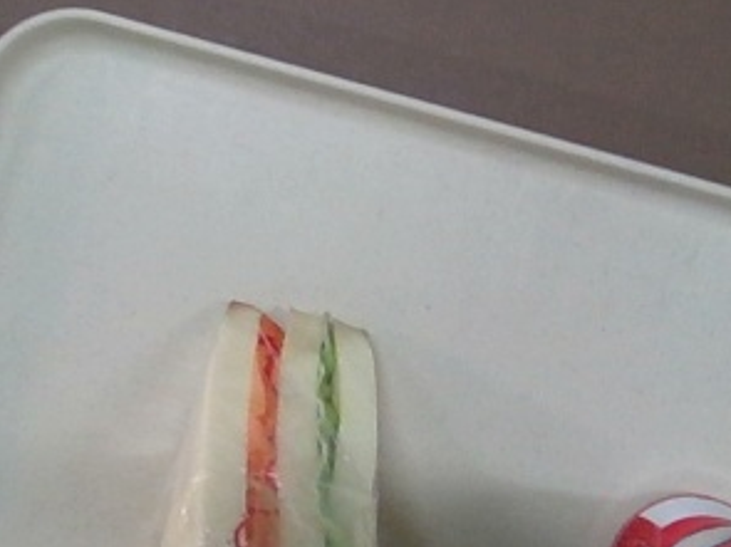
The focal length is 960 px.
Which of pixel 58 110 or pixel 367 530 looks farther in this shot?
pixel 58 110

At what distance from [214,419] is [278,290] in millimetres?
71

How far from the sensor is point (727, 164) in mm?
310

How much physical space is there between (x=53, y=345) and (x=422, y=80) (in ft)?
0.473

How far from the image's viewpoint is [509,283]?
305 mm

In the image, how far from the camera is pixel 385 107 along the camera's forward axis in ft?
0.998

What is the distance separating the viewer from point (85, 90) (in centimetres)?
30.0

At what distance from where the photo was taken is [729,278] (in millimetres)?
308

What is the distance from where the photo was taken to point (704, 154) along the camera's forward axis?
0.310 meters

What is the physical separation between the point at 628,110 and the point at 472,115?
50mm

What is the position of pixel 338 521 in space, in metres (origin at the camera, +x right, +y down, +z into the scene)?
(-0.007, 0.059, 0.231)

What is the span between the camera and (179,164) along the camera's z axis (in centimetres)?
30.1

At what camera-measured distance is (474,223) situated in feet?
0.999

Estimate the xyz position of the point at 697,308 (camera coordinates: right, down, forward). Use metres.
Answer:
(0.102, 0.011, 0.307)

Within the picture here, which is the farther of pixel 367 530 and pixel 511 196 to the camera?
pixel 511 196

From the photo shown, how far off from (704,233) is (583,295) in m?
0.042

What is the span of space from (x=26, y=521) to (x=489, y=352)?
0.156 meters

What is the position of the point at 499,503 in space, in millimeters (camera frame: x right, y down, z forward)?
(41, 71, 303)

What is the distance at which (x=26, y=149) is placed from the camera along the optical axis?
0.980ft
